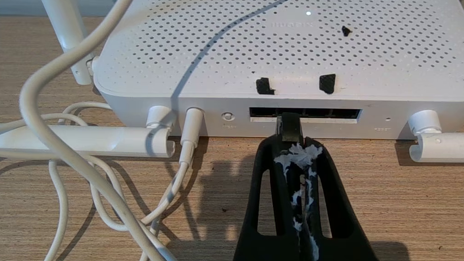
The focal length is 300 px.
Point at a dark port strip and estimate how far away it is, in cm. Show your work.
Pixel: (329, 114)
Edges: (249, 112), (360, 114)
Size in the image = sqrt((360 - 249)^2 + (114 - 112)^2) = 111 px
Real size: about 5.6 cm
Depth = focal length * real size / size in the image = 300 * 5.6 / 111 = 15.1 cm
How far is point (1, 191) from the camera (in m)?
0.156
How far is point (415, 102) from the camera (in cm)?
13.8
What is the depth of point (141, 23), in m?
0.163
